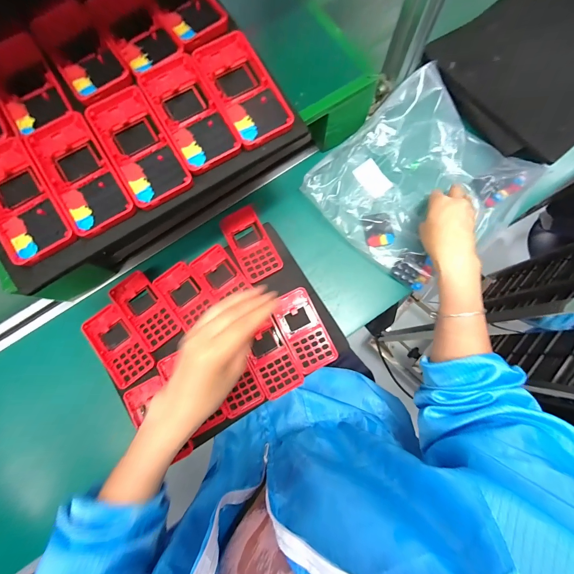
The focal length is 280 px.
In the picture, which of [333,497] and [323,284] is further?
[323,284]

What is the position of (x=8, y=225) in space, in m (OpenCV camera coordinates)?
(-0.278, -0.061, 0.279)

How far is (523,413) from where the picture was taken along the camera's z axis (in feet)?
1.003

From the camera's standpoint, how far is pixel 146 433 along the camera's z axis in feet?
0.922

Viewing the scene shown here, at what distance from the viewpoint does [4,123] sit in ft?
0.969

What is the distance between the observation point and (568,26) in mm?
511

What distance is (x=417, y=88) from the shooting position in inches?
17.31

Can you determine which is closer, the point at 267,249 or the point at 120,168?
the point at 120,168

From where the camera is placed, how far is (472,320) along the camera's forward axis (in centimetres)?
36.7

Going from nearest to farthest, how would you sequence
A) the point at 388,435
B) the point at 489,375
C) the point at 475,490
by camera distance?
the point at 475,490, the point at 489,375, the point at 388,435

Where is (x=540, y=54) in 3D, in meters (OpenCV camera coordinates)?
(0.451, -0.414, 0.497)

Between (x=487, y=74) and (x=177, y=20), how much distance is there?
505mm

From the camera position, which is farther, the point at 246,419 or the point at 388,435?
the point at 246,419

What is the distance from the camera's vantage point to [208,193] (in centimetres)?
47.7

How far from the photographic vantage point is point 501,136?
1.582 feet

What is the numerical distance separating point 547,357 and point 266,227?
0.592 m

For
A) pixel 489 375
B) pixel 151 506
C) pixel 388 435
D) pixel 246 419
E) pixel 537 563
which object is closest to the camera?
pixel 537 563

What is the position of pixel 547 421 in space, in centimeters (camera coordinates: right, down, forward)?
(27.4, 14.2, 29.4)

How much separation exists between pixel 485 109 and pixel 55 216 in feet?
2.172

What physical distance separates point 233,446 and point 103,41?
1.865 ft

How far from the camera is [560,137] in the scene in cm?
46.7

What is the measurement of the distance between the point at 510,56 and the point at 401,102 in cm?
24.7

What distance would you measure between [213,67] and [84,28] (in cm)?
15.9
